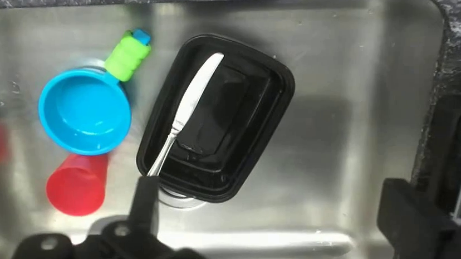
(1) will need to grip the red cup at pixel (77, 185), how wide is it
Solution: 79mm
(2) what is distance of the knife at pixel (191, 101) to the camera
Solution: 551mm
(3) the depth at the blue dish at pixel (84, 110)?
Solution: 560mm
